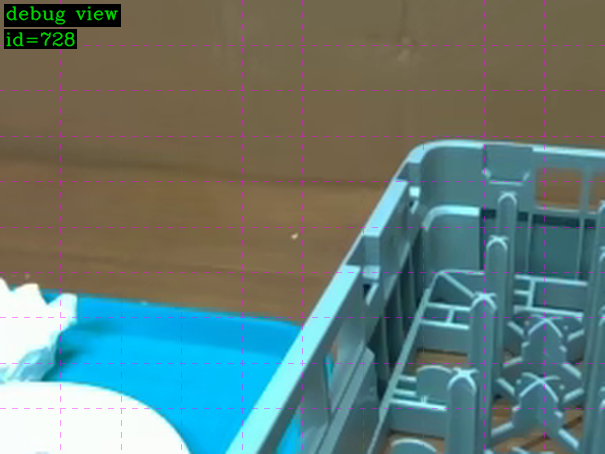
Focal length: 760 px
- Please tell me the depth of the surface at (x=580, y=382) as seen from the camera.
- 0.365 m from the camera.
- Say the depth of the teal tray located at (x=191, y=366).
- I'd say 0.429 m.
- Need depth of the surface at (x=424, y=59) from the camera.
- It's about 0.581 m away.
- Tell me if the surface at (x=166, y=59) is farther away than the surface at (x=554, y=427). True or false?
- True.
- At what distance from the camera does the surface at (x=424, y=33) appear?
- Looks like 0.572 m.
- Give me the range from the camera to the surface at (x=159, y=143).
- It's 0.699 m away.
